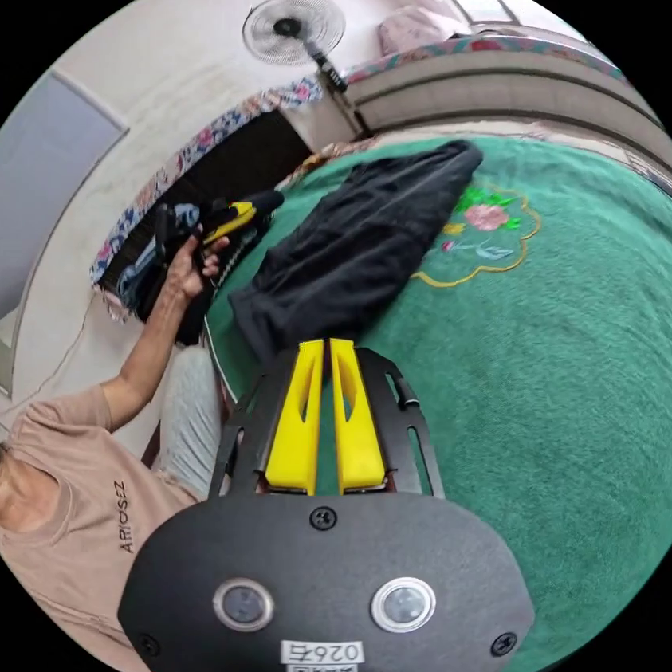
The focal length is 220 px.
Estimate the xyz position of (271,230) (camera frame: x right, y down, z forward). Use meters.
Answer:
(-0.188, -0.311, 0.604)

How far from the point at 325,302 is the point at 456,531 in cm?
23.7

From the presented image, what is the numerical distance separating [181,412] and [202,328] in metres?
0.284

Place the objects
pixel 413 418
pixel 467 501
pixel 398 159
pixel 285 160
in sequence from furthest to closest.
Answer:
pixel 285 160, pixel 398 159, pixel 467 501, pixel 413 418

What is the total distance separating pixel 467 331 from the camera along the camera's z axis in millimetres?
175

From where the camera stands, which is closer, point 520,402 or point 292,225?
point 520,402

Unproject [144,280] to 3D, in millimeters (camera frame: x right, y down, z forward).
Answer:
(-510, -157, 458)

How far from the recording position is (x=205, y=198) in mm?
817

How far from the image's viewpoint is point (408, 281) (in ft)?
0.795

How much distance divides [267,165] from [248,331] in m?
1.050

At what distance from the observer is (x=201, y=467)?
30.5cm

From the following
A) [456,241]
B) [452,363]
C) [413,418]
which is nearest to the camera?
[413,418]

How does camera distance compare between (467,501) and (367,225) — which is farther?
(367,225)

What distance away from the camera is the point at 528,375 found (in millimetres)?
126

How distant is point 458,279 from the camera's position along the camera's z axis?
0.205 meters

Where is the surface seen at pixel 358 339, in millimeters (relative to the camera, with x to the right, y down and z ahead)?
(24, 4, 242)

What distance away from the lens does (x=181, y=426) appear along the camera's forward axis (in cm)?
32.2

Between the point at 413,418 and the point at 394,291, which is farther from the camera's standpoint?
the point at 394,291

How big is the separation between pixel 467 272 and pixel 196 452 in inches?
18.83

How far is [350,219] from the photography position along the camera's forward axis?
0.335 m

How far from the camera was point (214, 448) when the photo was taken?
33.2cm

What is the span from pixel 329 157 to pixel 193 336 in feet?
2.523
